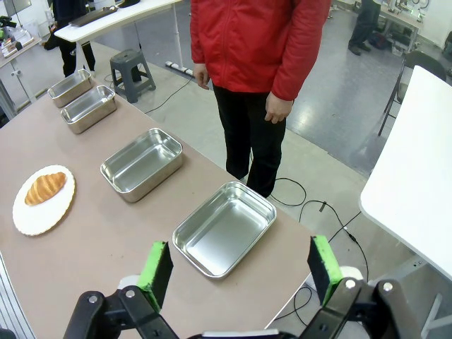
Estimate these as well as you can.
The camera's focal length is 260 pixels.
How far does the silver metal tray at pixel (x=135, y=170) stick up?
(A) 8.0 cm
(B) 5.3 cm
B
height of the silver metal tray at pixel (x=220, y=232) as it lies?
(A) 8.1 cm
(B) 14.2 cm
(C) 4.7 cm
C
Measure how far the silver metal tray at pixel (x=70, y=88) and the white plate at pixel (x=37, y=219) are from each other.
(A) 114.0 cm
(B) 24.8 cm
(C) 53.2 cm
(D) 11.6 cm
C
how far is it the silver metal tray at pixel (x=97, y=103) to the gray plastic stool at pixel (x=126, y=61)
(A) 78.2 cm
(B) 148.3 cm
B
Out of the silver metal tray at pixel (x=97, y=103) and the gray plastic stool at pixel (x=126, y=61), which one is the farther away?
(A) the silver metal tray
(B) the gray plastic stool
B
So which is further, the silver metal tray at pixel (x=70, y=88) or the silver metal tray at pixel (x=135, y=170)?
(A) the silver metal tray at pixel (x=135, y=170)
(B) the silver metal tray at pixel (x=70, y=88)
B
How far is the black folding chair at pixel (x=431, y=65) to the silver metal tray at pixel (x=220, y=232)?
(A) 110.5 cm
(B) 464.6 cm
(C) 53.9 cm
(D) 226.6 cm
D
